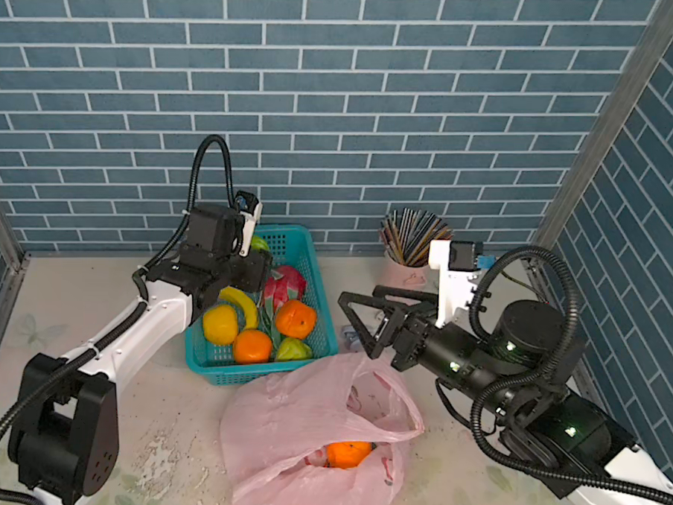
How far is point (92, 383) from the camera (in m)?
0.52
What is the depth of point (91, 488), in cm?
54.6
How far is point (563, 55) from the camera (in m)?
0.93
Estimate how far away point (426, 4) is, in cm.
85.9
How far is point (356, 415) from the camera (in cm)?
73.6
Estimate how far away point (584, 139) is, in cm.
105.6
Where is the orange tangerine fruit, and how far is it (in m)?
(252, 346), 1.036 m
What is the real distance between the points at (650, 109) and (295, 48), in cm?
60.6
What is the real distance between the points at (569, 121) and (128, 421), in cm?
97.8
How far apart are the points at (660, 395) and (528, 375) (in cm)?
60.0
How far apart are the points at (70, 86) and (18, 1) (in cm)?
14.7
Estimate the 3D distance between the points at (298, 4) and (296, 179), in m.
0.34
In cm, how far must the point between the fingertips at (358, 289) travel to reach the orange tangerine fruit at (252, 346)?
42.8
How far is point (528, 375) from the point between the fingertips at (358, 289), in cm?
21.0
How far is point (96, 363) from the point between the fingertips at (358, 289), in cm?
30.4
